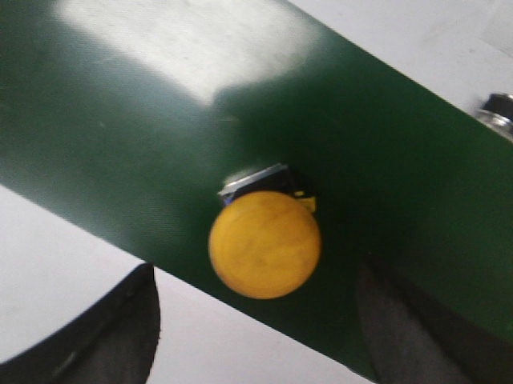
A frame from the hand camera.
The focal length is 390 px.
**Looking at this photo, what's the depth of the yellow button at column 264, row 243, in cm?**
About 15.1 cm

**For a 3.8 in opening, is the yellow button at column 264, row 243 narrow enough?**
Yes

